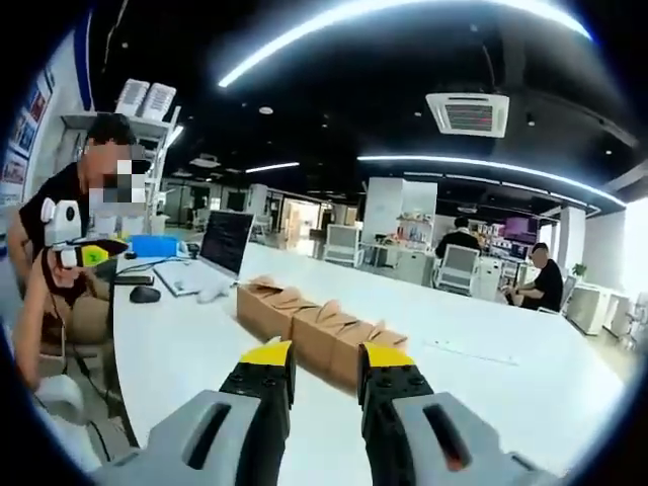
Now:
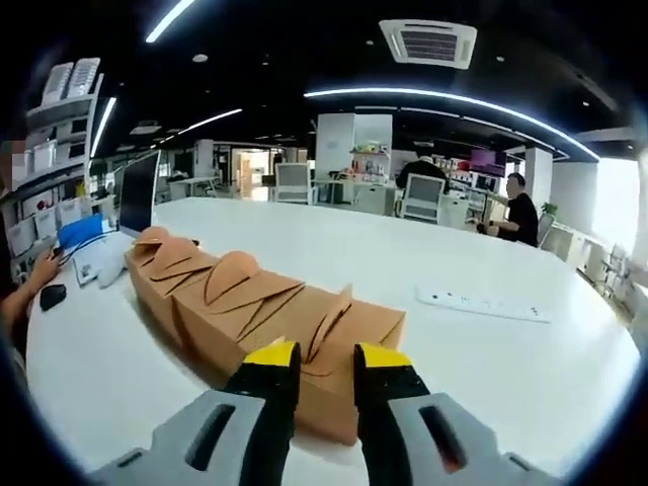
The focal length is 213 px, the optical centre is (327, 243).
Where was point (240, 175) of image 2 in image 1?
[289, 224]
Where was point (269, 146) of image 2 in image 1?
[320, 201]
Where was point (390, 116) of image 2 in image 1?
[435, 184]
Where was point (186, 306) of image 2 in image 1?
[305, 322]
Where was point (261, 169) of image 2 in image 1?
[310, 222]
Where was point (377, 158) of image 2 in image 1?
[421, 226]
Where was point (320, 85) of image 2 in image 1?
[372, 150]
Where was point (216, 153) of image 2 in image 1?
[268, 199]
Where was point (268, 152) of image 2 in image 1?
[319, 206]
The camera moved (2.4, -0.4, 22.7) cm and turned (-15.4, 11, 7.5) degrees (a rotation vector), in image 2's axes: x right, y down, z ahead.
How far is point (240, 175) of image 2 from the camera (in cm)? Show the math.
Same point in image 1: (289, 224)
Lens distortion: too large to triangulate
Depth by eye ~ 484.0 cm
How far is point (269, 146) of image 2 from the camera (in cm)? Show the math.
Same point in image 1: (320, 201)
Lens distortion: too large to triangulate
Depth by eye ~ 481.0 cm
